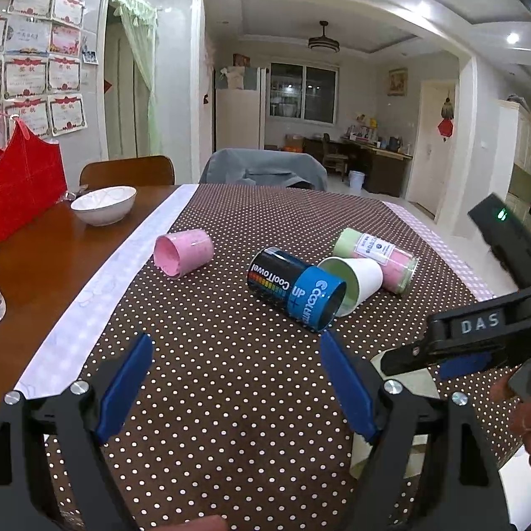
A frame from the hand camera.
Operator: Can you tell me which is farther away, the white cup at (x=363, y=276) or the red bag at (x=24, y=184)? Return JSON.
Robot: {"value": "red bag"}
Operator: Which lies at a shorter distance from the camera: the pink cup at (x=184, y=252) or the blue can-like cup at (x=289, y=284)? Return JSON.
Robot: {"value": "blue can-like cup"}
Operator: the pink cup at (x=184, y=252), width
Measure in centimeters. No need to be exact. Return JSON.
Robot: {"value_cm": 6}
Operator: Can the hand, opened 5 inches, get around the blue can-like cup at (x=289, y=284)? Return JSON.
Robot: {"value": true}
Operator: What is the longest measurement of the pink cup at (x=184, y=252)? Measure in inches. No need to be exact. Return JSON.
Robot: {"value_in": 4}
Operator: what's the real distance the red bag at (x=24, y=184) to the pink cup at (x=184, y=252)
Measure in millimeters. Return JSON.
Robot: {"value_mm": 642}
